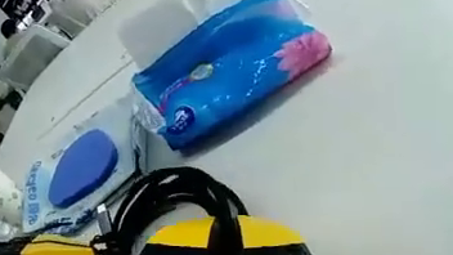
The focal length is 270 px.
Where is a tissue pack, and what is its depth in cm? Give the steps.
Position in the image: (255, 45)
Edge pixels: (197, 23), (251, 105)
Size in the image = √((251 − 197)² + (105 − 23)²) = 98 px
Physical size ≈ 7.2 cm
Depth = focal length × physical size / size in the image = 270 × 7.2 / 98 = 19.8 cm
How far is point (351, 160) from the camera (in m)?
0.132
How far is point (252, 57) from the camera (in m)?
0.189
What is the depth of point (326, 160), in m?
0.141
